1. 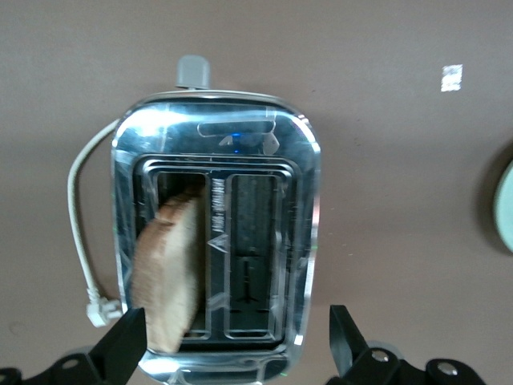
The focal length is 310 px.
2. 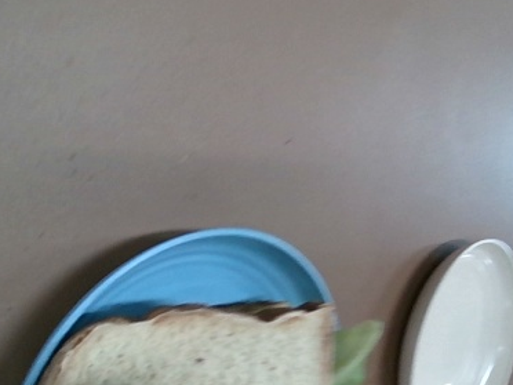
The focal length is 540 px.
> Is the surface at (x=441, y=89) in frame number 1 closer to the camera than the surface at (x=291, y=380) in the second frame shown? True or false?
False
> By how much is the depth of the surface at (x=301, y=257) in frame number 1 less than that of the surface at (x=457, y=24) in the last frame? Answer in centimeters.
19.8cm
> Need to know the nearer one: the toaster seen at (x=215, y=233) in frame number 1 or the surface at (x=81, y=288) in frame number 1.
The toaster seen at (x=215, y=233) in frame number 1
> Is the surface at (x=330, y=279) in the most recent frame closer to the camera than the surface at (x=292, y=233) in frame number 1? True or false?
False
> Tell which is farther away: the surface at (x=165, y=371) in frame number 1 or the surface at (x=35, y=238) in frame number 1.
The surface at (x=35, y=238) in frame number 1
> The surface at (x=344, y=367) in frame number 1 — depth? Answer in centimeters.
About 12.1cm
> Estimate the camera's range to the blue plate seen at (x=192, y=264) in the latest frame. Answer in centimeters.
About 26.6cm
